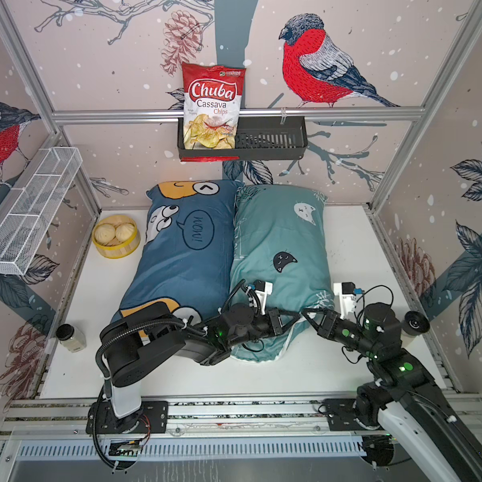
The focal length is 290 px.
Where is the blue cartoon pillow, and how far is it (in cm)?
(183, 262), 89.2 cm
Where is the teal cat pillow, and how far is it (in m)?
(280, 236), 0.910 m
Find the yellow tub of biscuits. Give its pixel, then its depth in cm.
(115, 236), 108.6 cm
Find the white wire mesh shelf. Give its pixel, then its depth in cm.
(5, 252), 70.6 cm
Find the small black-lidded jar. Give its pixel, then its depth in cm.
(69, 336), 79.2 cm
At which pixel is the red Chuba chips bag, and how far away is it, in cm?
(213, 95), 84.2 cm
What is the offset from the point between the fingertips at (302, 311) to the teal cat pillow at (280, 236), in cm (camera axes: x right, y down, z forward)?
-3.1, -19.5, 13.8
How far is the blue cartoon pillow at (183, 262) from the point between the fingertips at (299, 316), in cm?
36.7
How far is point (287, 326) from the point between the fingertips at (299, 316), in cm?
5.3
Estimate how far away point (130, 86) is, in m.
0.908
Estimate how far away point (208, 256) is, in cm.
91.4
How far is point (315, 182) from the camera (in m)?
1.206
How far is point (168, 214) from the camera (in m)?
1.013
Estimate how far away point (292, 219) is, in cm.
96.8
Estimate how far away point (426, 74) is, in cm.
87.0
